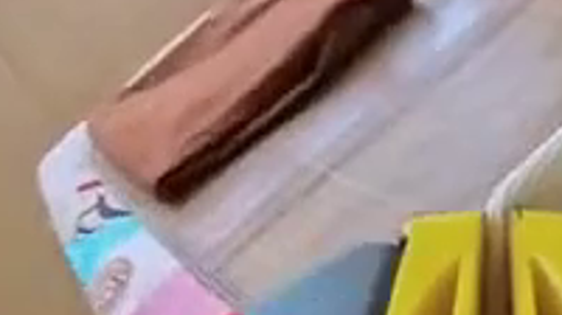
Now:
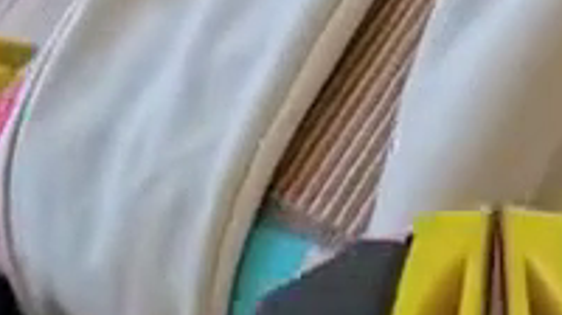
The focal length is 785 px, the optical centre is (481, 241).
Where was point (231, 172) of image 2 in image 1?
out of view
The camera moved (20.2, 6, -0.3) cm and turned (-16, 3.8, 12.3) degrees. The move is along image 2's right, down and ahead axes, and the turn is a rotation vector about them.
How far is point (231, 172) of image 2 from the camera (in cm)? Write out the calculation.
Match in image 1: out of view, so can't triangulate
Depth: about 35.1 cm
